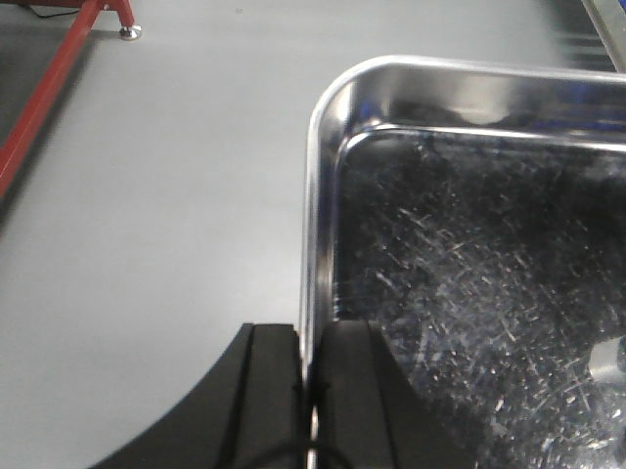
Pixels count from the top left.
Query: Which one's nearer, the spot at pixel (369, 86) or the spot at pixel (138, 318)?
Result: The spot at pixel (369, 86)
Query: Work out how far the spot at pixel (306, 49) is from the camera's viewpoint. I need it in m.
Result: 1.79 m
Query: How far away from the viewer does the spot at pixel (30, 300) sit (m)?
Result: 1.22 m
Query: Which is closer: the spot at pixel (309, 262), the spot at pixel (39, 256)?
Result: The spot at pixel (309, 262)
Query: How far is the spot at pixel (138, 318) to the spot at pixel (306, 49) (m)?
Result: 1.12 m
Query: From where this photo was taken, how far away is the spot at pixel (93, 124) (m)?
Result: 1.55 m
